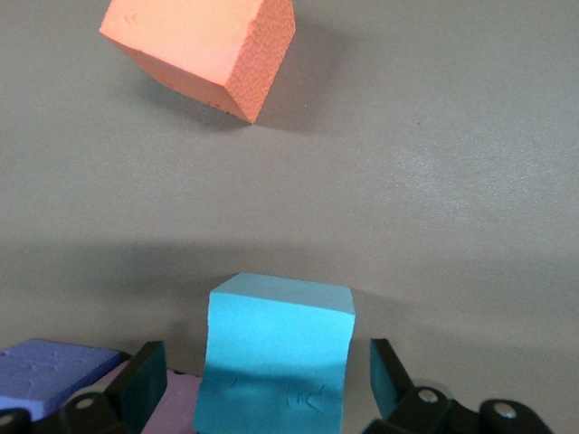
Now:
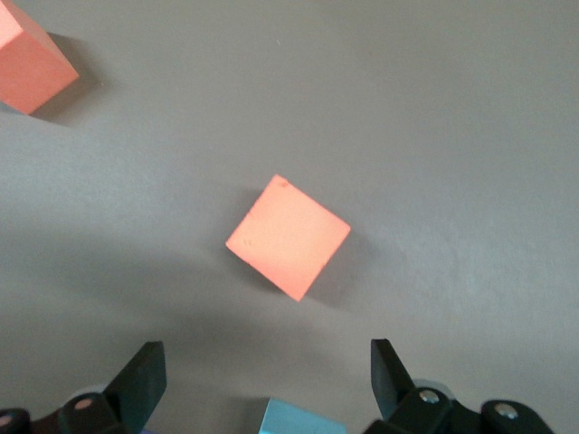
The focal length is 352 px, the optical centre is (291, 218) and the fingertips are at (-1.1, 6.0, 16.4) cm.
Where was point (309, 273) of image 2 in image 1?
[234, 40]
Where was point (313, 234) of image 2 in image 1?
out of view
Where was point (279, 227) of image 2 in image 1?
out of view
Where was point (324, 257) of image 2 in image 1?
[250, 10]
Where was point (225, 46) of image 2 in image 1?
out of view
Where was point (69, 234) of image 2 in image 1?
out of view
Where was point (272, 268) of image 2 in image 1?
[178, 50]
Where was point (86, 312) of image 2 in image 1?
out of view
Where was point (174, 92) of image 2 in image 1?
out of view
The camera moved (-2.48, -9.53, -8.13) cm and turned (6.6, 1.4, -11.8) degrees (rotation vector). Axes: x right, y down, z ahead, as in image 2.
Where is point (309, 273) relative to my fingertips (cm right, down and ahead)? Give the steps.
In image 1: (234, 40)
Lens distortion: small
With the camera's turn undone = (234, 40) rotated by (-6.6, -1.4, 11.8) degrees = (260, 79)
Shift in y = 79 - 273 = -194 px
Pixels from centre = 79 - 218 = -139 px
Depth = (focal length * move down - pixels from centre * move ahead) / shift = (352 * (-9.53) - (-139) * (-8.13)) / (-194) = (-3354.56 - 1130.07) / (-194) = -4484.63 / (-194) = 23.1 cm
Right of the camera = (x - centre x) * depth / focal length = (309 - 291) * 23.1 / 352 = 1.2 cm
Down from the camera = (y - centre y) * depth / focal length = (273 - 218) * 23.1 / 352 = 3.6 cm
From the fingertips = (right, down, depth) - fingertips = (1.2, 3.6, 23.1) - (-1.1, 6.0, 16.4) = (2.3, -2.4, 6.7) cm
Would the fingertips close on that exact spot? no
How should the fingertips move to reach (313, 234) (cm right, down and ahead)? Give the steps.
In image 1: out of view, so can't triangulate
Estimated depth: about 23.4 cm
Right of the camera = (x - centre x) * depth / focal length = (313 - 291) * 23.4 / 352 = 1.5 cm
Down from the camera = (y - centre y) * depth / focal length = (234 - 218) * 23.4 / 352 = 1.1 cm
From the fingertips = (right, down, depth) - fingertips = (1.5, 1.1, 23.4) - (-1.1, 6.0, 16.4) = (2.6, -4.9, 7.0) cm
Would the fingertips close on that exact spot? no
